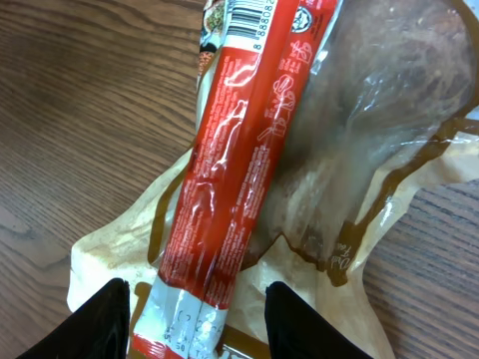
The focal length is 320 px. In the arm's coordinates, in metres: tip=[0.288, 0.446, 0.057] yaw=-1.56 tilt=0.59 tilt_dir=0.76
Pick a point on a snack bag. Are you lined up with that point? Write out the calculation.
Snack bag: pixel (198, 232)
Where the gripper would land: (220, 280)
Offset right in the image: about -0.007 m
Offset up in the image: about 0.017 m
Image right, in the arm's axes = (cos(yaw), sin(yaw)) = (cos(-1.56), sin(-1.56)) = (0.011, -1.000)
Image up, in the arm's axes = (-sin(yaw), cos(yaw)) = (1.000, 0.011)
Move = offset right * image right + offset up * image up = -0.007 * (0.011, -1.000) + 0.017 * (1.000, 0.011) = (0.017, 0.007) m
Target = tip + move = (0.288, 0.446) + (0.017, 0.007) = (0.305, 0.453) m
Distance to move = sqrt(0.017^2 + 0.007^2) = 0.018 m
Lined up (within 0.02 m)? 0.018 < 0.02, so yes
